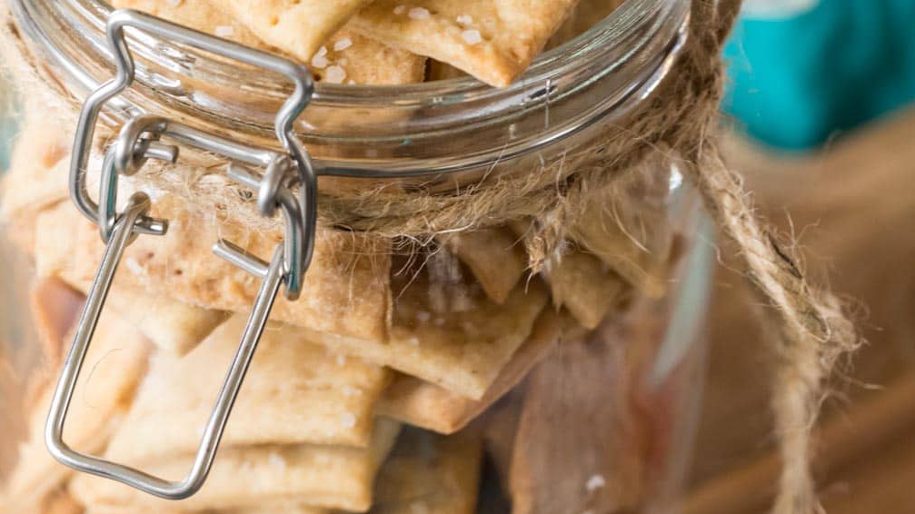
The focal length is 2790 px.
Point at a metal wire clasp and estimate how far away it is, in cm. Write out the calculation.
Position in the image: (133, 219)
Edges: (137, 489), (215, 37)
Apparent span = √((215 − 137)² + (489 − 37)²) = 459 px
True span ≈ 5.7 cm
Depth = focal length × true span ÷ apparent span = 2790 × 5.7 ÷ 459 = 34.6 cm
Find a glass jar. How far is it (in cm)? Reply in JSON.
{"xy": [330, 452], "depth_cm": 37.5}
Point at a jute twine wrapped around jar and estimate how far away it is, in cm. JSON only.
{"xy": [562, 204], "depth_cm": 36.6}
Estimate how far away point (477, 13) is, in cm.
34.6
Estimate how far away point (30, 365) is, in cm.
40.7
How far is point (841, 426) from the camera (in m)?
0.485
